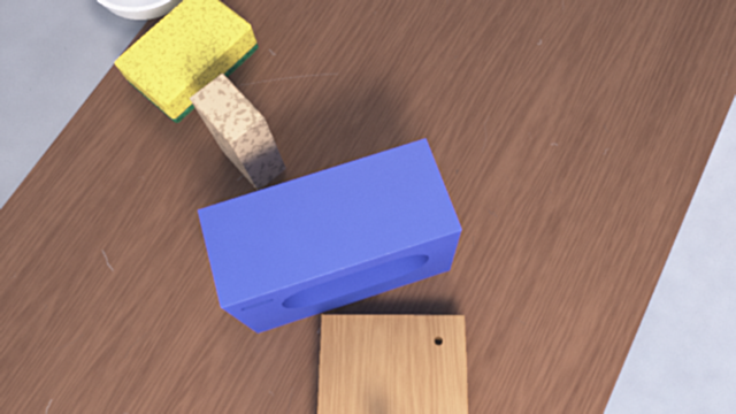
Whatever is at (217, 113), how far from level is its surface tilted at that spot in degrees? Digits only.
0
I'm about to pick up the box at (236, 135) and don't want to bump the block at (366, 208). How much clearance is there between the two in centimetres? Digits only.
3.8
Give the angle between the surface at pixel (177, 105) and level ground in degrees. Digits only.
90
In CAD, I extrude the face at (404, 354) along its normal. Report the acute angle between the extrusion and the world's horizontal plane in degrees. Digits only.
90
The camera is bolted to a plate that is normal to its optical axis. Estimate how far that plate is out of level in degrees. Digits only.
20
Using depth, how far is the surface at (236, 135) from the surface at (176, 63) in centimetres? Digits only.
11.1
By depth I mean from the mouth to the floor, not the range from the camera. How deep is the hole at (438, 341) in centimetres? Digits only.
1.1
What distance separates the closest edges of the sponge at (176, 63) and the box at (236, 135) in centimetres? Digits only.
4.1
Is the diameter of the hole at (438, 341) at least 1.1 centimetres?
No.
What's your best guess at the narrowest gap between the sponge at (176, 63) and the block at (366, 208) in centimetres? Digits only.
11.0
